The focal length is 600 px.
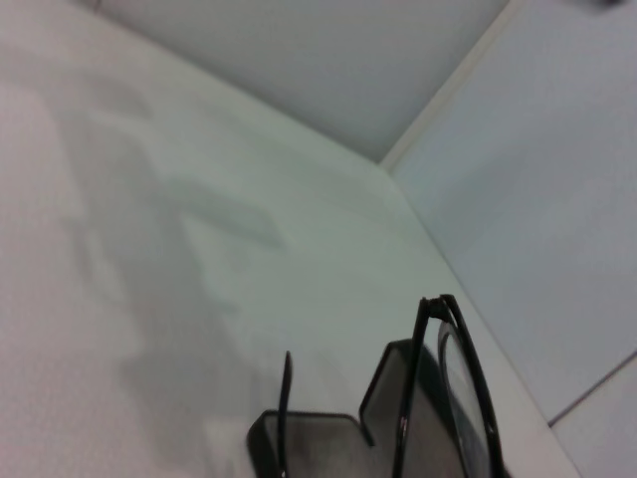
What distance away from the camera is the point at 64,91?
1.316 feet

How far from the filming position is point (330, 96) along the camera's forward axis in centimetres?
66.1

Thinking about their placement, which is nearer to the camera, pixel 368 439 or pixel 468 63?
pixel 368 439

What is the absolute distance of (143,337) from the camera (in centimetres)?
27.3

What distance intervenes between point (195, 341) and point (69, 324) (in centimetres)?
6.1

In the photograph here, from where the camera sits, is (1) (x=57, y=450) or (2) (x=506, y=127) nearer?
(1) (x=57, y=450)

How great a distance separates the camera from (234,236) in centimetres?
38.2

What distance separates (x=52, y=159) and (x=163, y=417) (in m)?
0.165

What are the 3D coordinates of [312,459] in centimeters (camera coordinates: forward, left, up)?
(26.6, 0.6, -9.6)

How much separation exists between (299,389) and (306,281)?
0.311ft

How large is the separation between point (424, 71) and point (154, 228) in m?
0.423

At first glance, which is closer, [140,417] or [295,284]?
[140,417]

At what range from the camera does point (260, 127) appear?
0.565m

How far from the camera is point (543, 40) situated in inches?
21.48

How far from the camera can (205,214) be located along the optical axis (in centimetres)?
38.1

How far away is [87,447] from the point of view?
21.7 centimetres

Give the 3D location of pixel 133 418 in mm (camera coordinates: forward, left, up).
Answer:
(239, 75, -70)

